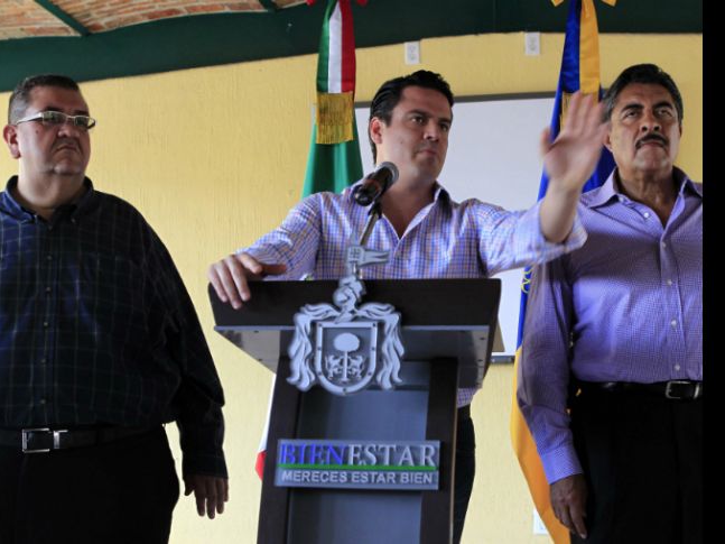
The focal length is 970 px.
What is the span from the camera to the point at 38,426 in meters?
2.11

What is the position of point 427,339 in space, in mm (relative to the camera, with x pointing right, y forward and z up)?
(107, 1611, -111)

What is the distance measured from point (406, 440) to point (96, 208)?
1160 mm

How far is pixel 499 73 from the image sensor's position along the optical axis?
15.7 feet

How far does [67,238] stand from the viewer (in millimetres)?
2315

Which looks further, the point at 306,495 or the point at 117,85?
the point at 117,85

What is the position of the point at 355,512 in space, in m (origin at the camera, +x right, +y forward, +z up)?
(-0.01, 1.62, -0.40)

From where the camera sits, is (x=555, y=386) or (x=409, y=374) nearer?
(x=409, y=374)

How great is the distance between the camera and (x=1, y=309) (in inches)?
87.1

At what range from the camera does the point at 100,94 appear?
17.3ft

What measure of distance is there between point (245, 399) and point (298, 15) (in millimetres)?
2006

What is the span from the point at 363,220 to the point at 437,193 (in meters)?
0.19

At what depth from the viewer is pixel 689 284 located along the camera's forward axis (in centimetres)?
212

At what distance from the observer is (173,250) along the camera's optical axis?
201 inches

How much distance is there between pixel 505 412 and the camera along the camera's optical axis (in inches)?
180

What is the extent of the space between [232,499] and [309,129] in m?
1.90

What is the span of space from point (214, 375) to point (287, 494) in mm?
875

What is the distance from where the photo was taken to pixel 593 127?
1780 millimetres

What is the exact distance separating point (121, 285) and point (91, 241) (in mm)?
130

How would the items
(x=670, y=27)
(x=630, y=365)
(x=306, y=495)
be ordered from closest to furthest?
(x=306, y=495) → (x=630, y=365) → (x=670, y=27)

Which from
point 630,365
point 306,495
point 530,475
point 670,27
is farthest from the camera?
point 670,27

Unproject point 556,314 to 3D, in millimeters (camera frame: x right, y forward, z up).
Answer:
(438, 2212, -96)

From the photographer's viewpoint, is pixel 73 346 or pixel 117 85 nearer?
pixel 73 346
